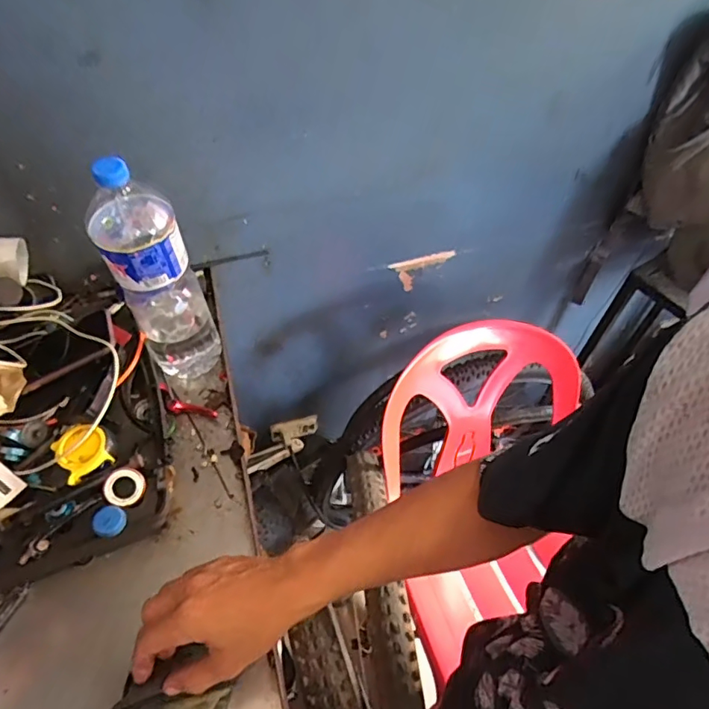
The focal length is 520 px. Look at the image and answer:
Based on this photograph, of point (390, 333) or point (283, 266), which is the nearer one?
point (283, 266)

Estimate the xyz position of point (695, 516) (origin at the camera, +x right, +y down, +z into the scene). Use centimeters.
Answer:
(14.0, 6.7, 21.2)

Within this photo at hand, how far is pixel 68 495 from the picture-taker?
0.536m

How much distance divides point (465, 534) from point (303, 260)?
2.027ft

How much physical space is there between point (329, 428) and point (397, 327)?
372 millimetres

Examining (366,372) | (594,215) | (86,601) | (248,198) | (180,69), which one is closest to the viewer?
(86,601)

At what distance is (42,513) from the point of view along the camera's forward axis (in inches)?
20.86

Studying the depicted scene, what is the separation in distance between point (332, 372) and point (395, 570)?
0.768 metres

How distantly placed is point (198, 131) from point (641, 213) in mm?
810

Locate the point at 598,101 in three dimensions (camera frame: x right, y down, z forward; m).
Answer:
(0.395, -0.411, 0.835)

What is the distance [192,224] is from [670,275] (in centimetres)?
92.8

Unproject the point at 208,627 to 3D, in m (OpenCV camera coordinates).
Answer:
(-0.117, 0.219, 0.413)

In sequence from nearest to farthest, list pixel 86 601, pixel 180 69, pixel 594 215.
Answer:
1. pixel 86 601
2. pixel 180 69
3. pixel 594 215

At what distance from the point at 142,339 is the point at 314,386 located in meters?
0.590

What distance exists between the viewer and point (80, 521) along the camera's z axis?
54.2 cm

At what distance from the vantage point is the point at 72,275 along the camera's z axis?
0.761 meters

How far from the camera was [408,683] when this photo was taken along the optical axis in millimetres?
636

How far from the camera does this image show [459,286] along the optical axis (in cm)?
107.3

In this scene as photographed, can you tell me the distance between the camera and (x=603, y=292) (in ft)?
3.975

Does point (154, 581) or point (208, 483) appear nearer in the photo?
point (154, 581)

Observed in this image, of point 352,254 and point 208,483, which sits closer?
point 208,483

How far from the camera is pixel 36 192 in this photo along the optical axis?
664mm

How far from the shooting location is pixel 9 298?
607 mm
